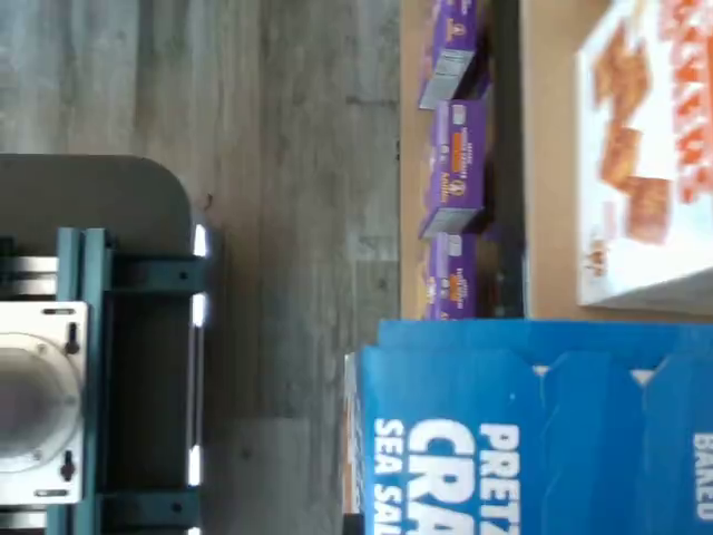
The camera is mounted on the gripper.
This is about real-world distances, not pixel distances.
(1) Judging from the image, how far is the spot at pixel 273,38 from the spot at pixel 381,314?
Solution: approx. 494 millimetres
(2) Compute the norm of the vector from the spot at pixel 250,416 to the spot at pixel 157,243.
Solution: approx. 398 millimetres
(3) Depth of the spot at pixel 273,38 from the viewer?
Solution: approx. 1124 millimetres
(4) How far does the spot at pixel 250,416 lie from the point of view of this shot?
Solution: approx. 1033 millimetres
